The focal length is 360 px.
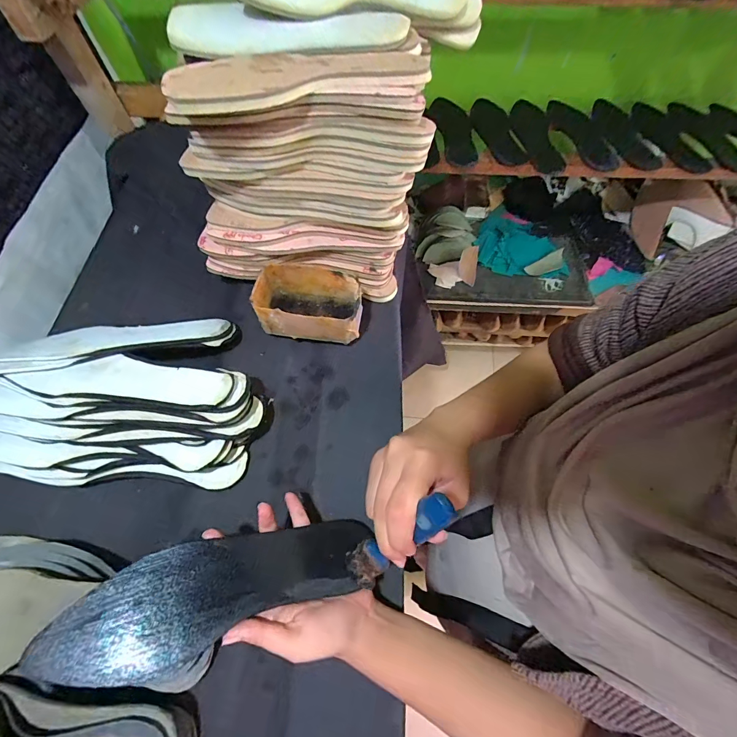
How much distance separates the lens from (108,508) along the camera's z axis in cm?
38.5

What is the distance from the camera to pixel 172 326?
46.4 cm

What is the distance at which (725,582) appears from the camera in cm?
17.3

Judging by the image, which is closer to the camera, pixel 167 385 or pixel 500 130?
pixel 167 385

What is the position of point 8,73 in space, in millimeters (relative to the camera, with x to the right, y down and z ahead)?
(-591, -484, 595)

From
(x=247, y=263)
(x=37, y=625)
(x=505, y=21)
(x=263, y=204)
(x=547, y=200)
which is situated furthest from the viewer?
(x=547, y=200)

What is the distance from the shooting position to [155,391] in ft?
1.22

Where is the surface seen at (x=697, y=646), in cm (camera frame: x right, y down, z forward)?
(15.6, 13.1, 17.2)

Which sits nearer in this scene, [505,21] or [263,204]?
[263,204]

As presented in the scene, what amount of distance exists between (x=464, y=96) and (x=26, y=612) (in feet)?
4.52

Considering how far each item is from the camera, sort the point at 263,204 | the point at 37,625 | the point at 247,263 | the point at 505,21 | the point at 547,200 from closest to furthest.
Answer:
the point at 37,625 < the point at 263,204 < the point at 247,263 < the point at 505,21 < the point at 547,200

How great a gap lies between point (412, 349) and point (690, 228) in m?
0.70

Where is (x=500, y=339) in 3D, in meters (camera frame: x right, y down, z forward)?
(0.457, -0.099, 1.254)

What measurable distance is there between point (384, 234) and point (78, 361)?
37.7 centimetres

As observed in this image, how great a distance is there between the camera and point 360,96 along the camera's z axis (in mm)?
342

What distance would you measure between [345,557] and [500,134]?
2.722 feet

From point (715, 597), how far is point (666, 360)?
12.4 cm

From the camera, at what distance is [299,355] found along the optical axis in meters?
0.47

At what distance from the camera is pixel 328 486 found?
0.39 m

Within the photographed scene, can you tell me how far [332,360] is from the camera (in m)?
0.47

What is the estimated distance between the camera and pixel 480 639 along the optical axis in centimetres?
37.8

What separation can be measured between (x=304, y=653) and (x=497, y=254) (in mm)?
853

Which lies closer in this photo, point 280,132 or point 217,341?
point 280,132
